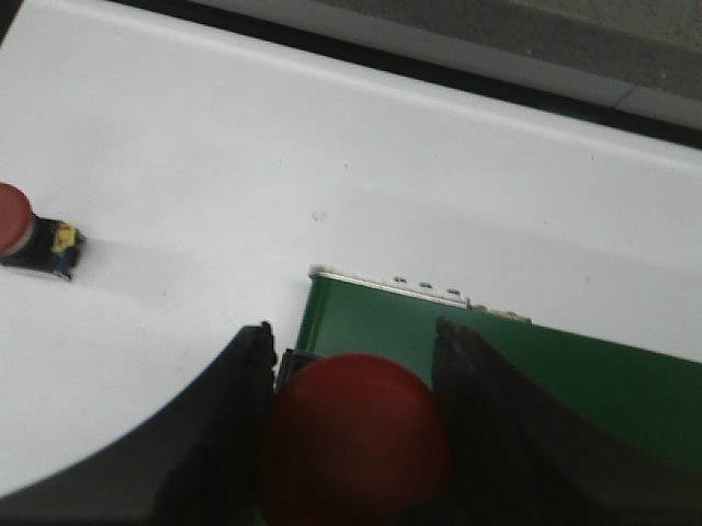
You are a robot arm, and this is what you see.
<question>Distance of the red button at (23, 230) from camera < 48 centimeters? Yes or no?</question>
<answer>Yes</answer>
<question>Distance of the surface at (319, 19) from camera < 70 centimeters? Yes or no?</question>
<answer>Yes</answer>
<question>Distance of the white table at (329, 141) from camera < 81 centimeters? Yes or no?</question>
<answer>Yes</answer>
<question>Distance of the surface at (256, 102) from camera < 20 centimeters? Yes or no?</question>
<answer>No</answer>
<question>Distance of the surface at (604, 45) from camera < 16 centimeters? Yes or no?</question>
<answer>No</answer>
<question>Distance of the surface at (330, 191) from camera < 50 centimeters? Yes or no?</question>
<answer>Yes</answer>
